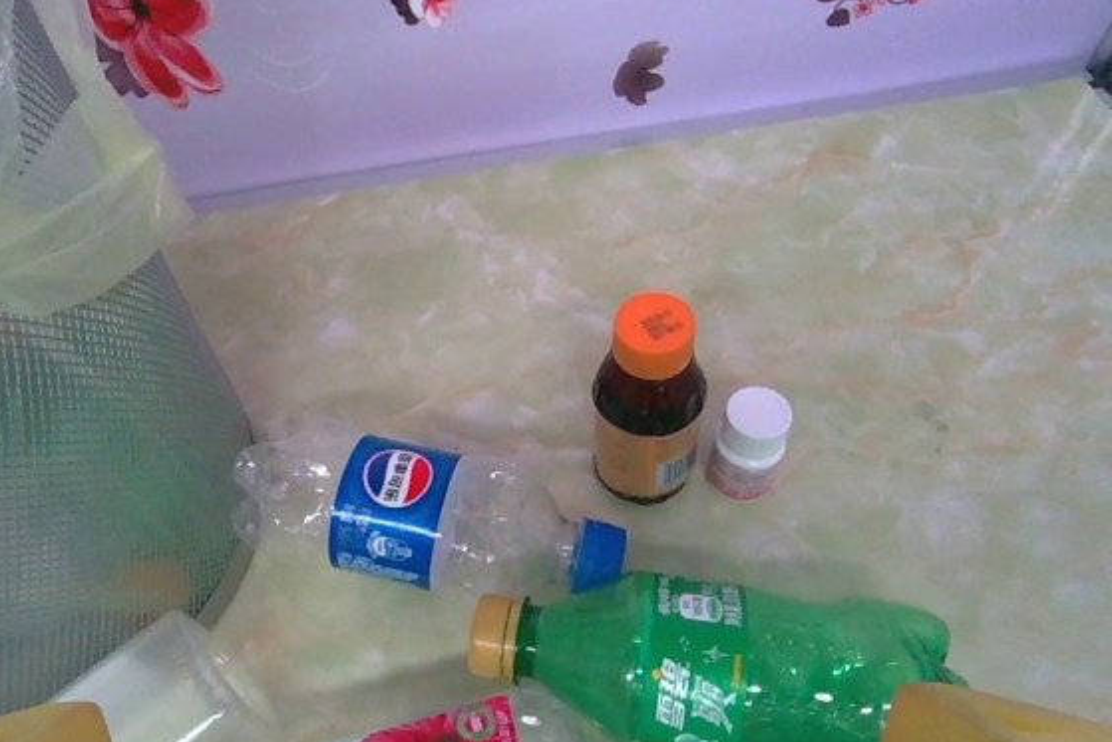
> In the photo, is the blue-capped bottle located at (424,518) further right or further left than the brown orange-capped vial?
left
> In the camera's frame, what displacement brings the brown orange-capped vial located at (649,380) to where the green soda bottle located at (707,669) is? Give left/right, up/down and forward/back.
0.4 inches to the right, then 3.7 inches down, then 1.4 inches back
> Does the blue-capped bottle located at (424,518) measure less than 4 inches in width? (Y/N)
Y
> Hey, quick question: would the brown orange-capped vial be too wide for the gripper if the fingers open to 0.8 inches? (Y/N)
Y
